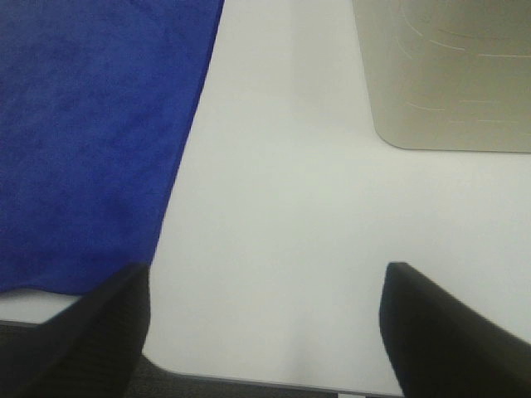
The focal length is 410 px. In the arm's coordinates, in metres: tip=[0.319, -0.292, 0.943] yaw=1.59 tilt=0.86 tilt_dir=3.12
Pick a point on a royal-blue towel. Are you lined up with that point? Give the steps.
Royal-blue towel: at (102, 76)
Where the gripper would land if lowered straight down: (244, 365)
Gap right in the picture: about -0.159 m
Gap up in the picture: about 0.295 m
Picture right, in the arm's axes = (cos(yaw), sin(yaw)) = (cos(1.59), sin(1.59)) = (-0.019, 1.000)
Picture up, in the arm's axes = (-sin(yaw), cos(yaw)) = (-1.000, -0.019)
Move = gap right * picture right + gap up * picture up = -0.159 * (-0.019, 1.000) + 0.295 * (-1.000, -0.019) = (-0.292, -0.165) m
Target = tip + move = (0.319, -0.292) + (-0.292, -0.165) = (0.027, -0.457) m
Distance to move = sqrt((-0.292)^2 + (-0.165)^2) = 0.335 m
Lined up (within 0.02 m)? 0.335 >= 0.02, so no
